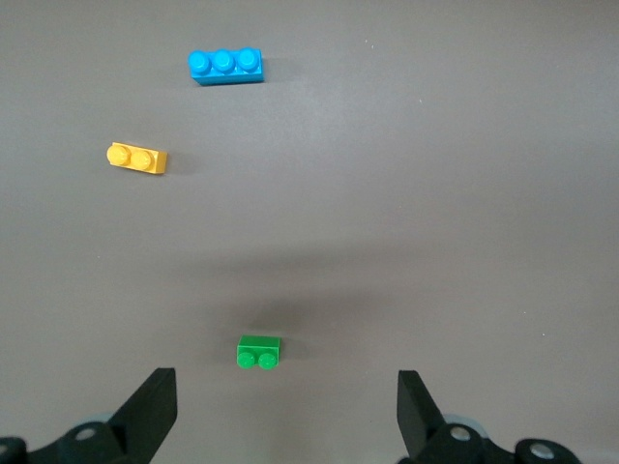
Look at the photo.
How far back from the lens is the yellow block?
50.5 centimeters
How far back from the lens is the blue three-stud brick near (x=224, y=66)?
48.0 centimeters
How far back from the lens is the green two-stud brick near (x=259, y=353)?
56.2 centimeters
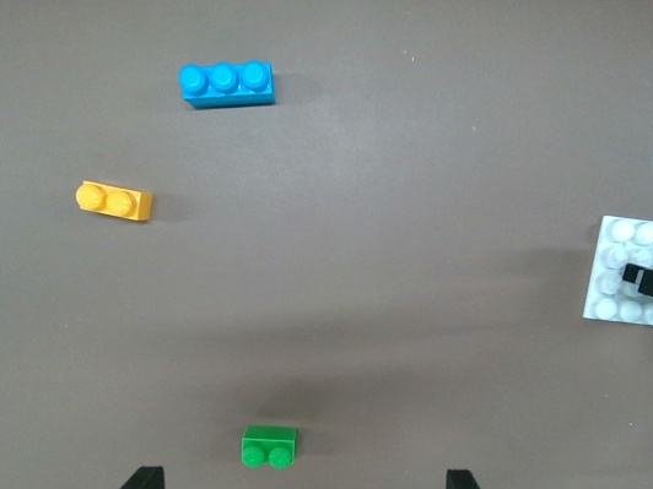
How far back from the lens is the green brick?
56.2 centimeters
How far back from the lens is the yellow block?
50.5 centimeters
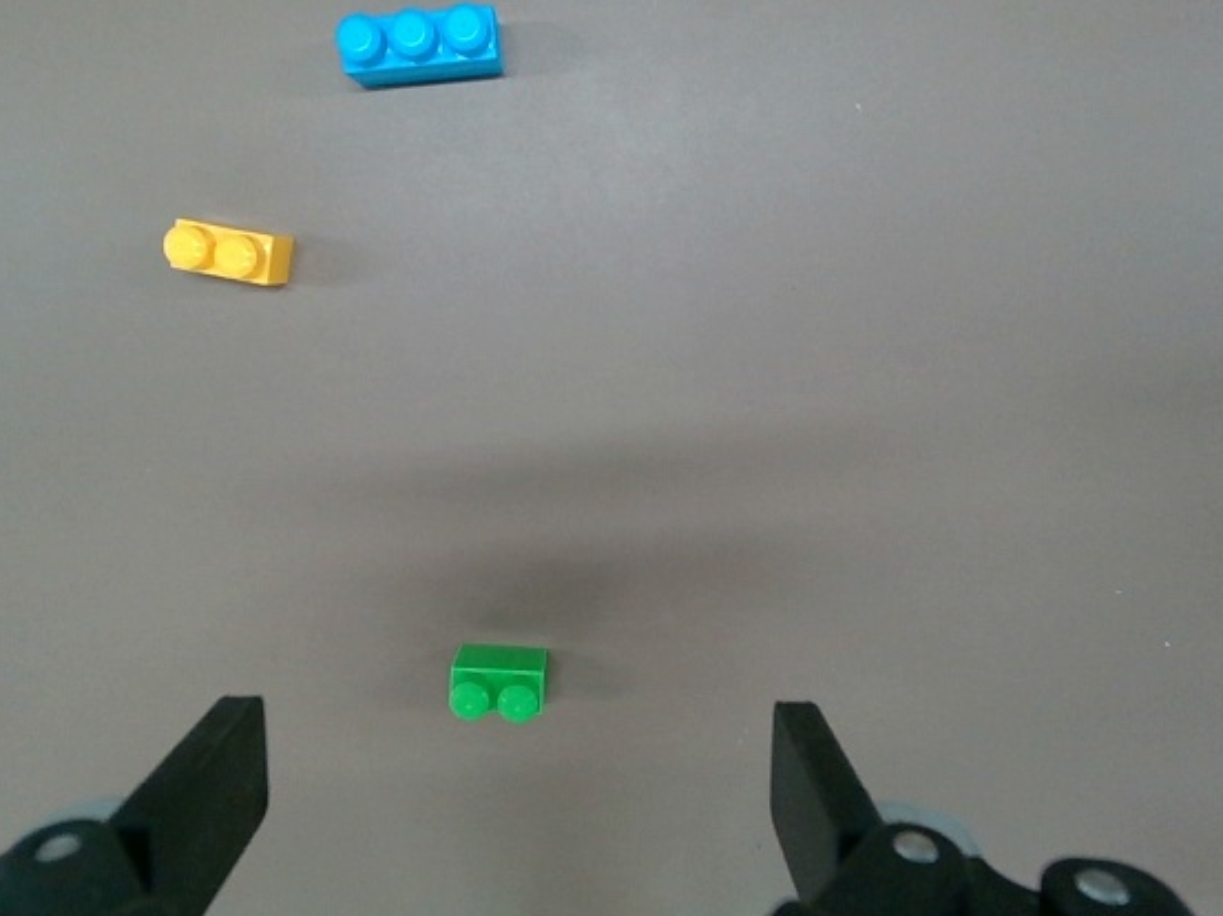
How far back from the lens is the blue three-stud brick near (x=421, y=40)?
49.7 centimeters
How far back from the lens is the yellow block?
52.9 centimeters
